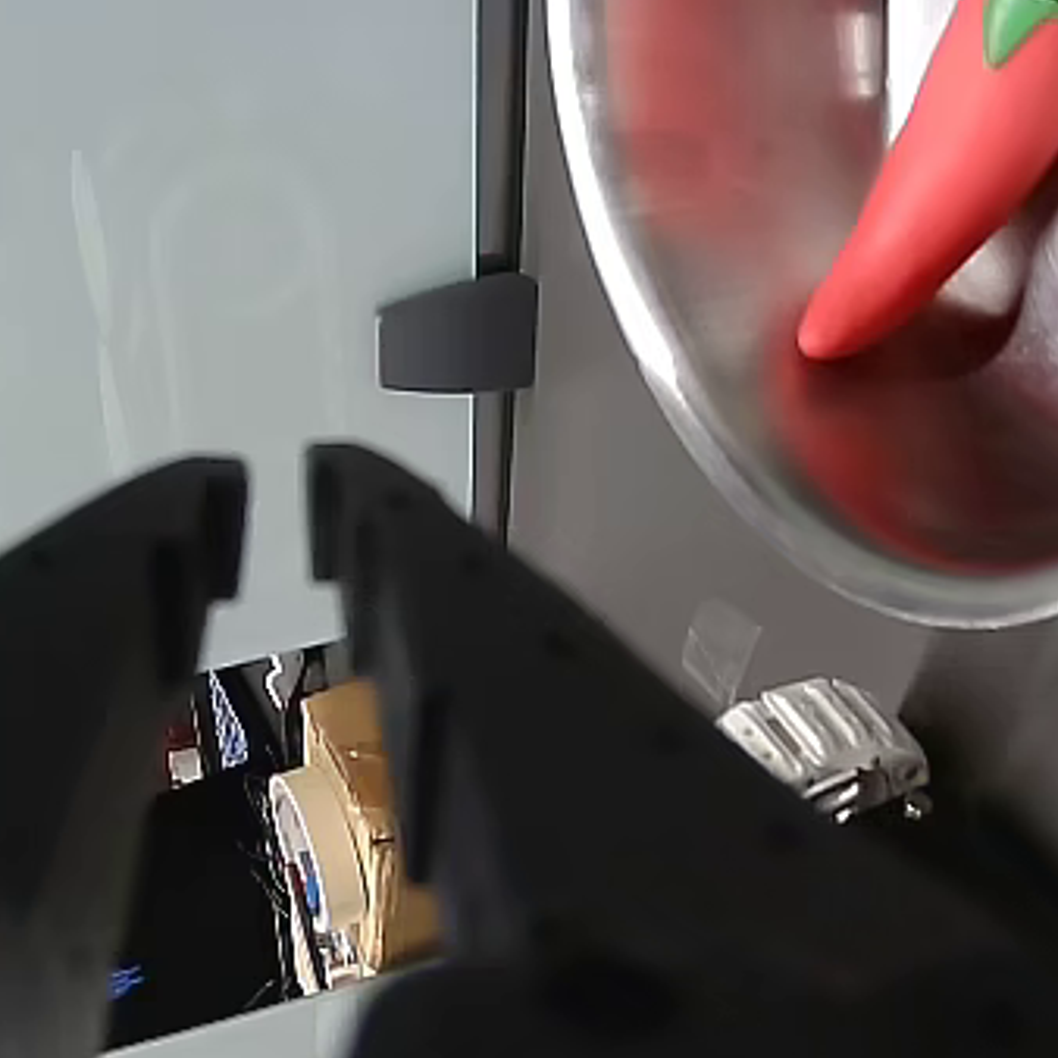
To grasp the small dark clip at column 455, row 330, the gripper must open about 48 mm.
Of the pair the pan at column 658, row 295 and the chilli at column 962, row 123, the one farther out is the pan.
The distance between the lens and the small dark clip at column 455, row 330 is 569 mm.
